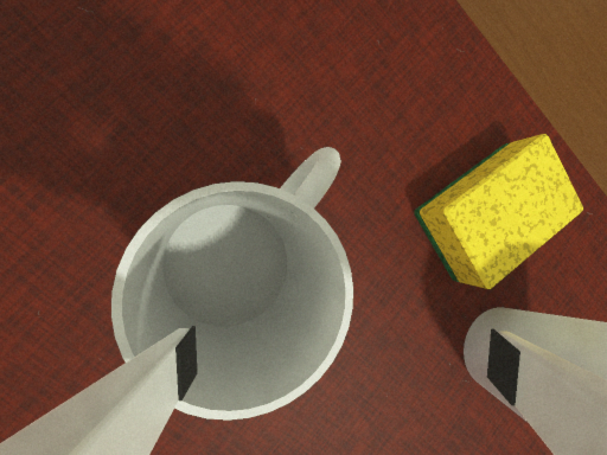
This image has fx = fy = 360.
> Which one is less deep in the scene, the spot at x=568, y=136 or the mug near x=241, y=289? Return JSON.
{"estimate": "mug near x=241, y=289"}
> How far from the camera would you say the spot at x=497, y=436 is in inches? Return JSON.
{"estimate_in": 10.8}
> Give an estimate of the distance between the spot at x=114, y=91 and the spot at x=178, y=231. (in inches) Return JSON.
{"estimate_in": 3.4}
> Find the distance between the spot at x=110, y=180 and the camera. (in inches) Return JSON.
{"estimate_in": 8.0}
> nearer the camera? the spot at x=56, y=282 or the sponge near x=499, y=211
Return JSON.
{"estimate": "spot at x=56, y=282"}
